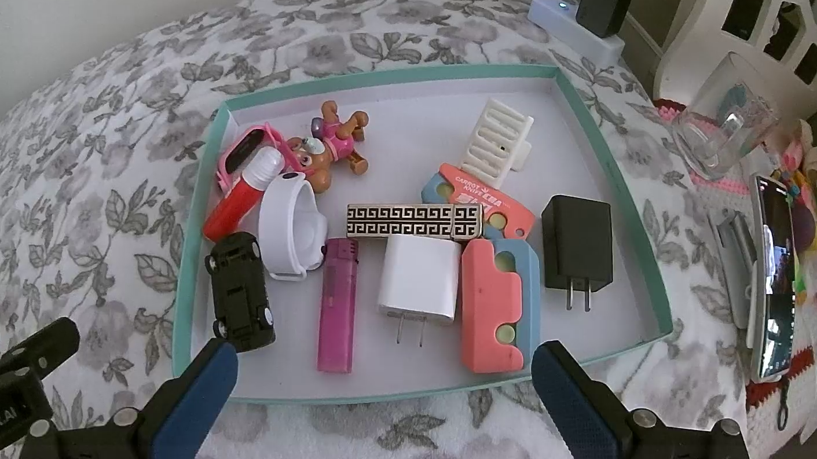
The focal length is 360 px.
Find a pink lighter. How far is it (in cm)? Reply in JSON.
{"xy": [338, 298], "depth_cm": 20.4}
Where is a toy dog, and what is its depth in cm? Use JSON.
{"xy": [334, 138], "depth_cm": 23.8}
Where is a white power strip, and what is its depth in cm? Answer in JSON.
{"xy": [550, 13], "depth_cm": 31.6}
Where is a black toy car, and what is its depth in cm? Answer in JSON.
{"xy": [235, 267], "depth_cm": 20.2}
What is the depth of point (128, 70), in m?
0.397
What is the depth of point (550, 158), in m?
0.248
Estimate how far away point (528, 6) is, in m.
0.365
